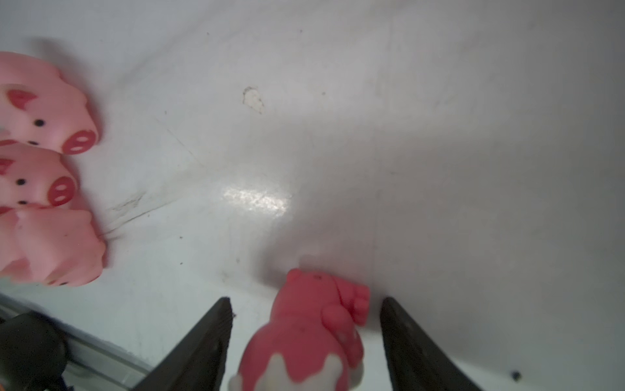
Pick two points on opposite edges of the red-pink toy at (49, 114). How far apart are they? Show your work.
Physical span ≈ 3.8 cm
Endpoints: (49, 64), (49, 149)
Span in the image = 149 − 64 = 85 px
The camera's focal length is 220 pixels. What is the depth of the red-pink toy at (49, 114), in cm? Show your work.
Depth = focal length × physical span / span in the image = 220 × 3.8 / 85 = 9.8 cm
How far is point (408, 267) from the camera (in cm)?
9.0
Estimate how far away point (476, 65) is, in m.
0.07
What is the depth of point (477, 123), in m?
0.07
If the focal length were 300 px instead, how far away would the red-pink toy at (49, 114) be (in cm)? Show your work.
Depth = focal length × physical span / span in the image = 300 × 3.8 / 85 = 13.4 cm
